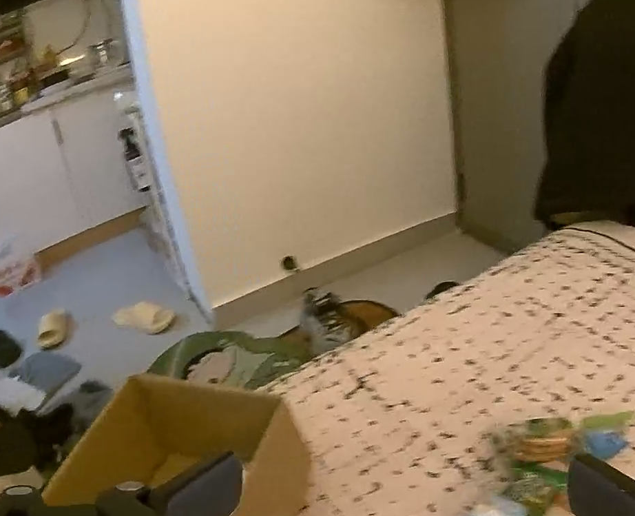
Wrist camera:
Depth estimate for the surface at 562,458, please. roughly 32.8 cm
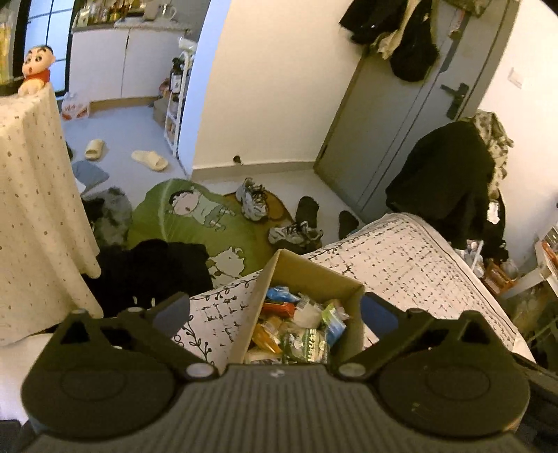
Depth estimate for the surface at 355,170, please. roughly 156.3 cm
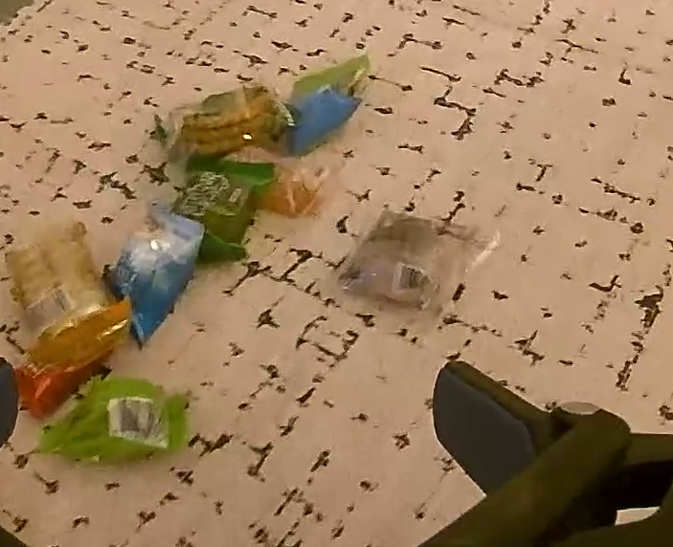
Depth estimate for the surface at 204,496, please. roughly 26.5 cm
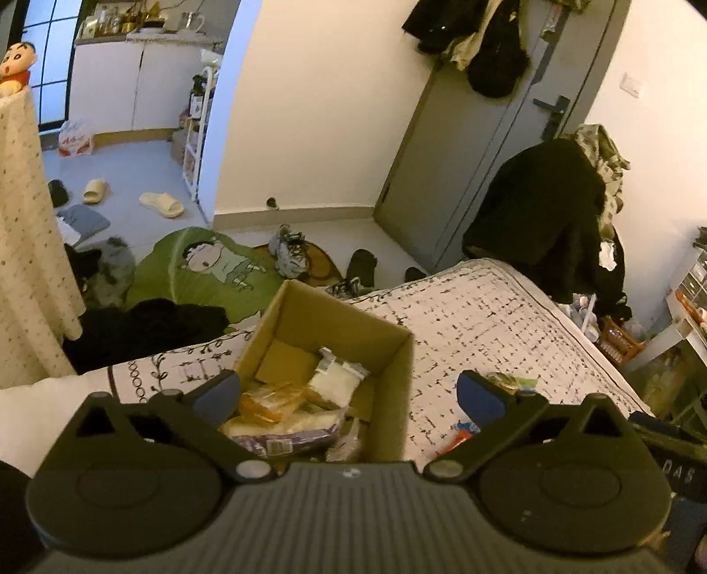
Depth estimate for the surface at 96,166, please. roughly 133.6 cm
